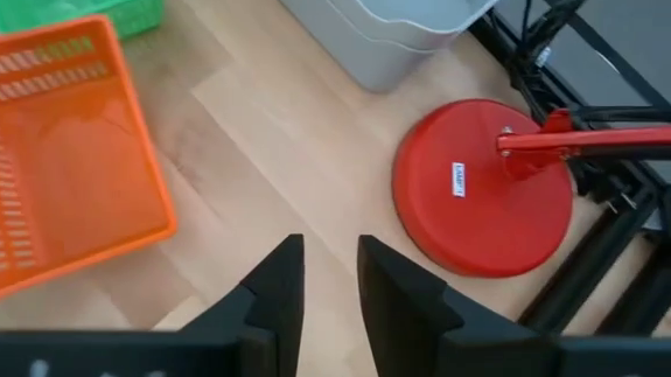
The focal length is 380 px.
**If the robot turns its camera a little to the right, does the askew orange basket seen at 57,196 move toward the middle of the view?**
no

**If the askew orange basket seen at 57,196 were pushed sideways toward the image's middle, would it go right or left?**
right

